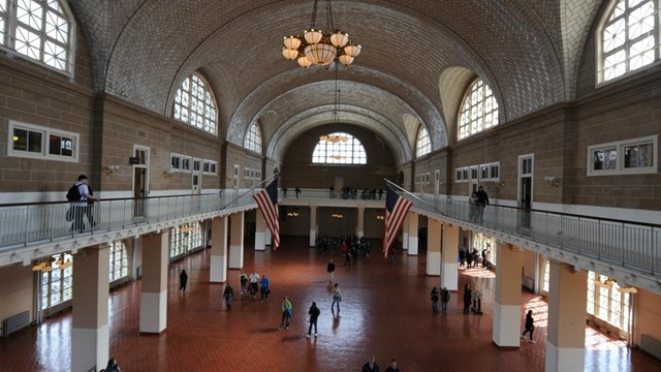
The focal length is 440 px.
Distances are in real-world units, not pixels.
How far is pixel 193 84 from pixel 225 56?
2515 millimetres

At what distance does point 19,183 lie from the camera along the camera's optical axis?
10188 millimetres

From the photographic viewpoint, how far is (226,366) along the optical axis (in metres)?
11.9

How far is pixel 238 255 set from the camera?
26.3 meters

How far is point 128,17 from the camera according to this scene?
13.3 metres

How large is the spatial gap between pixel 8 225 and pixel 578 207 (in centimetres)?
1327

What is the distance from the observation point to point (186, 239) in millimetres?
29859

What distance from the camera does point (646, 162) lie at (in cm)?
959

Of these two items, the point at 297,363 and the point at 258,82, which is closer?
the point at 297,363

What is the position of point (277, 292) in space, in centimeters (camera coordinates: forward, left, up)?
(2078, 251, -505)

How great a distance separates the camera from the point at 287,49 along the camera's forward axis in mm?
12297

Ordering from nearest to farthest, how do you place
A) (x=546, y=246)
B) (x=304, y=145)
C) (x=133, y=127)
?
1. (x=546, y=246)
2. (x=133, y=127)
3. (x=304, y=145)

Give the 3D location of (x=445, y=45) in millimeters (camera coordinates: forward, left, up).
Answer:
(19734, -5162, 6273)

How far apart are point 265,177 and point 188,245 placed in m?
11.4

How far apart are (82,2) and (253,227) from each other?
33.9 metres

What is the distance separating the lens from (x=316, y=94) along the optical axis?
118ft

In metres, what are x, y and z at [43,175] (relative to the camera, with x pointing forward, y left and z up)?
(10.97, 7.14, 0.27)

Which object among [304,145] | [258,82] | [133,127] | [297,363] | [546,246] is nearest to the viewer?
[546,246]

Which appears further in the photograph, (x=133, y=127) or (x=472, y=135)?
(x=472, y=135)

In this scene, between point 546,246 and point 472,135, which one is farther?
point 472,135

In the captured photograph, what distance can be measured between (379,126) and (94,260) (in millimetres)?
37145

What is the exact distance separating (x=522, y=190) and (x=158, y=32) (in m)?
13.8

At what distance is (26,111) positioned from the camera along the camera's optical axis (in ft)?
34.0
